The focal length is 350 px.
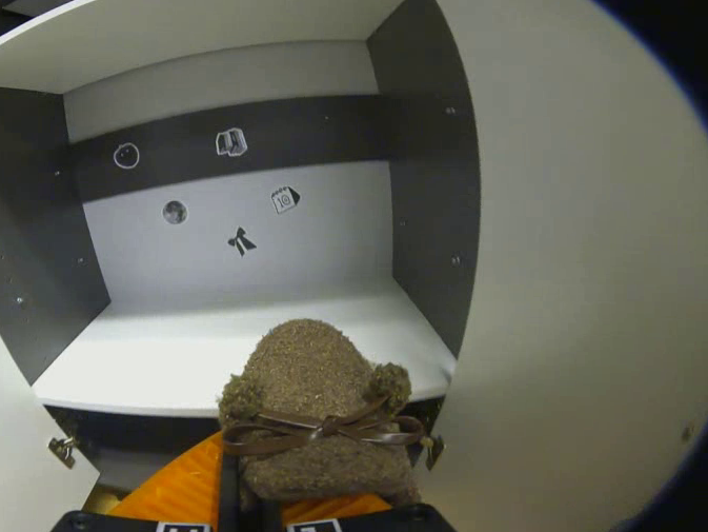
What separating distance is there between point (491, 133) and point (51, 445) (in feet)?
1.85

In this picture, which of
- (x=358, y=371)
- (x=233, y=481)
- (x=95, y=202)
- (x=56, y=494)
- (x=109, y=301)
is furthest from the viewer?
(x=109, y=301)

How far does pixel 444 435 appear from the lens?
313 millimetres

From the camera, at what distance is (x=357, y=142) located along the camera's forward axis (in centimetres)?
49.6

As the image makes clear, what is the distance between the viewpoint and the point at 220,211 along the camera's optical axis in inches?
19.24

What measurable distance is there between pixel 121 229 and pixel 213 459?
0.51m

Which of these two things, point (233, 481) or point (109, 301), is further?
point (109, 301)

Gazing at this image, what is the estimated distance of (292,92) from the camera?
0.45 m

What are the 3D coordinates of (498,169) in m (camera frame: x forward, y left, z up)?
(0.220, -0.109, 0.077)

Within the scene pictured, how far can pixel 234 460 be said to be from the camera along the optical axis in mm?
96

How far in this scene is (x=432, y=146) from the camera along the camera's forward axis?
0.35 metres

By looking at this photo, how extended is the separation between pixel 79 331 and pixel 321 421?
1.543 feet

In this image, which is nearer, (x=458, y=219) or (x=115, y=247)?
(x=458, y=219)

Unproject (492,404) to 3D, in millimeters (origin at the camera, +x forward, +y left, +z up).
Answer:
(241, -123, -119)

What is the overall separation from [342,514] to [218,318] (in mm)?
416

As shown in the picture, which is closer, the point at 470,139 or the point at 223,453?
the point at 223,453

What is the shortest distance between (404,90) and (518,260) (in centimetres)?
28.6

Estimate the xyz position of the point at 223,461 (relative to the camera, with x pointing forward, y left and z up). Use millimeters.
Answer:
(94, 40, -79)

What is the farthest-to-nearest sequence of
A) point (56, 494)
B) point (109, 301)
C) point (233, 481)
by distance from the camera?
point (109, 301)
point (56, 494)
point (233, 481)

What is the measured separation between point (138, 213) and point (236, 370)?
341mm

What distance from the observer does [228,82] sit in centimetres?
41.7

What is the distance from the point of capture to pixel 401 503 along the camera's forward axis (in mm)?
93

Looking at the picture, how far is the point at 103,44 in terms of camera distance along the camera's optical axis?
0.787 feet
